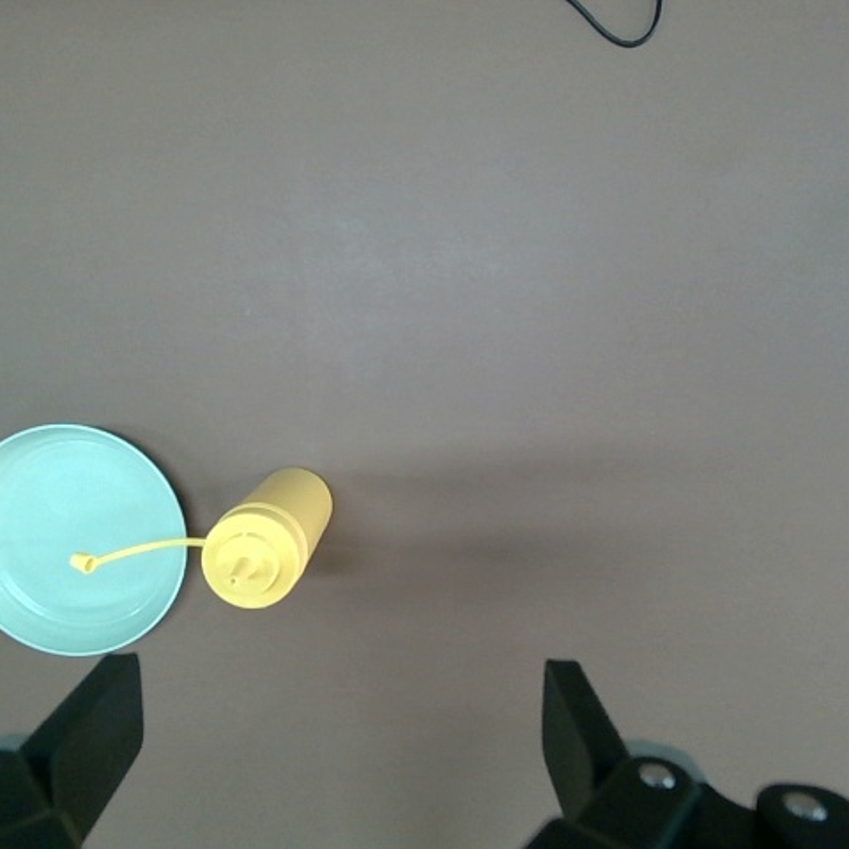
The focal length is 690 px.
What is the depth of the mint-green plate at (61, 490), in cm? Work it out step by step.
Physical span ≈ 19.7 cm
Opposite edges: (69, 425), (69, 655)
Span in pixels = 655 - 425 = 230 px
Distance = focal length × physical span / span in pixels = 690 × 19.7 / 230 = 59.1 cm
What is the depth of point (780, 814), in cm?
9.4
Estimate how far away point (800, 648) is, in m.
0.586
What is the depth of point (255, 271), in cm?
56.4
